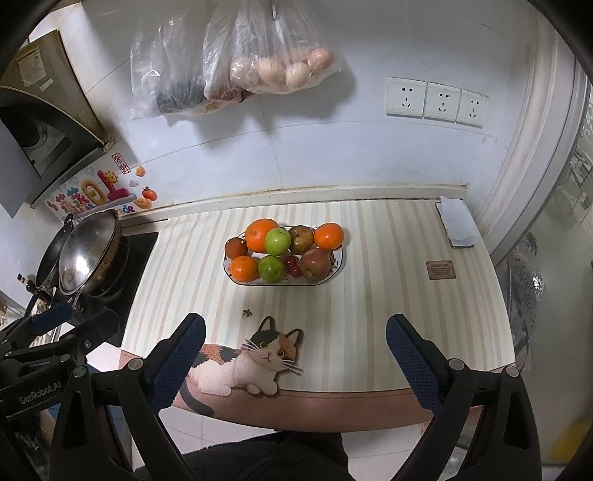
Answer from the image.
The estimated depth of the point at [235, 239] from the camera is fifty centimetres.
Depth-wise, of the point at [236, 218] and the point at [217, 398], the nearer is the point at [217, 398].
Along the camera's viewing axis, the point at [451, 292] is forty-one centimetres out.
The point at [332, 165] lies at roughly fifty-three centimetres from the camera.
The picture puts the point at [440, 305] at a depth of forty centimetres.
